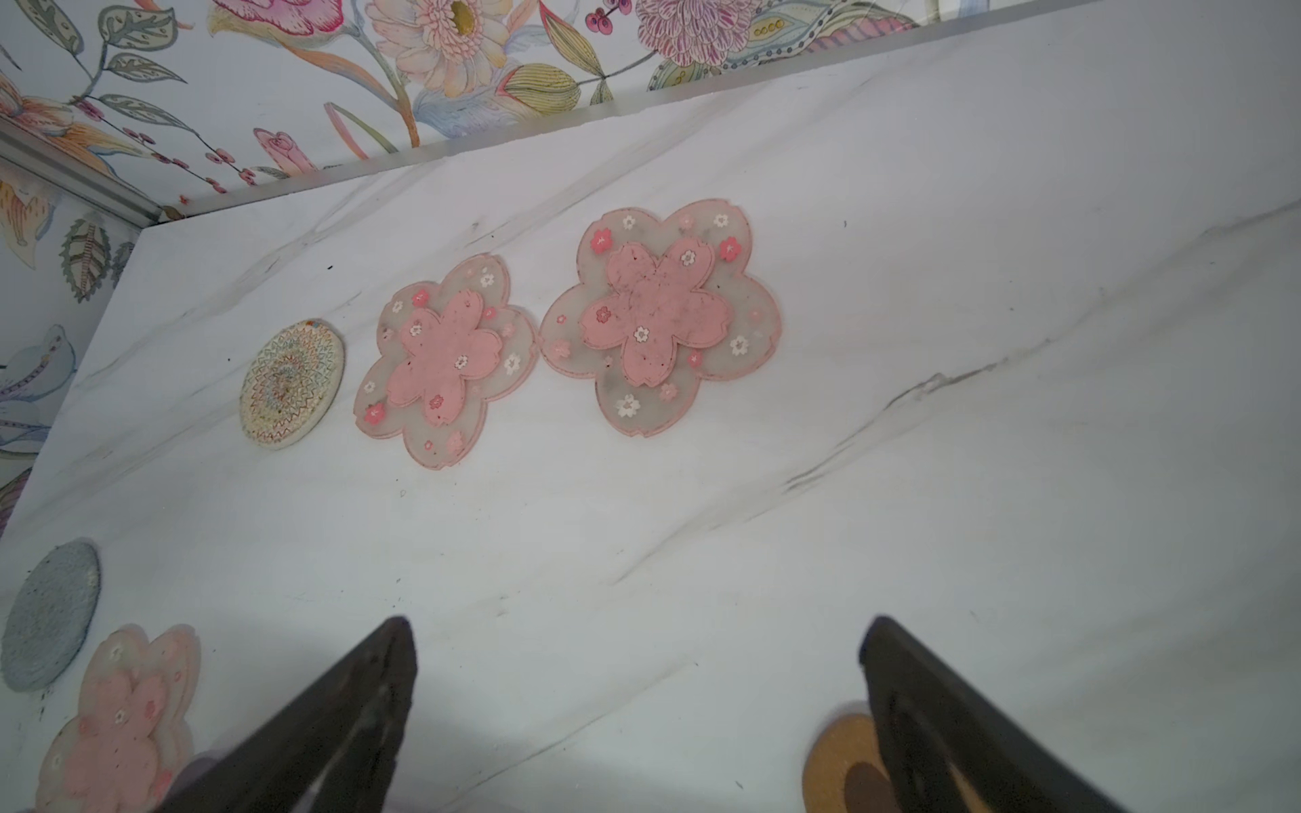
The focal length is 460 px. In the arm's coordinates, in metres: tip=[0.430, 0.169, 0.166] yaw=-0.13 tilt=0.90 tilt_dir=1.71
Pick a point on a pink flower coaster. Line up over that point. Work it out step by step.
Pink flower coaster: at (666, 317)
Where the gripper would land: (724, 606)
Error right in the picture ≈ -0.022 m
Error up in the picture ≈ 0.155 m
Picture right, in the arm's axes = (cos(yaw), sin(yaw)) = (cos(-0.13), sin(-0.13)) = (0.992, -0.130)
Picture up, in the arm's axes = (-sin(yaw), cos(yaw)) = (0.130, 0.992)
Move = error right × picture right + error up × picture up = -0.022 × (0.992, -0.130) + 0.155 × (0.130, 0.992) = (-0.002, 0.157) m
Goal = tip + move = (0.430, 0.169) + (-0.002, 0.157) = (0.428, 0.326) m
Length of the move = √((-0.002)² + 0.157²) = 0.157 m
Lined up before the move (within 0.02 m)? 0.157 ≥ 0.02, so no
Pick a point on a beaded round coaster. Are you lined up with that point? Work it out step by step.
Beaded round coaster: at (291, 382)
Where the gripper would land: (724, 606)
Error right in the picture ≈ -0.341 m
Error up in the picture ≈ 0.158 m
Picture right, in the arm's axes = (cos(yaw), sin(yaw)) = (cos(-0.13), sin(-0.13)) = (0.992, -0.130)
Picture up, in the arm's axes = (-sin(yaw), cos(yaw)) = (0.130, 0.992)
Move = error right × picture right + error up × picture up = -0.341 × (0.992, -0.130) + 0.158 × (0.130, 0.992) = (-0.318, 0.201) m
Goal = tip + move = (0.430, 0.169) + (-0.318, 0.201) = (0.112, 0.370) m
Length of the move = √((-0.318)² + 0.201²) = 0.376 m
Lined up (within 0.02 m)? 0.376 ≥ 0.02, so no
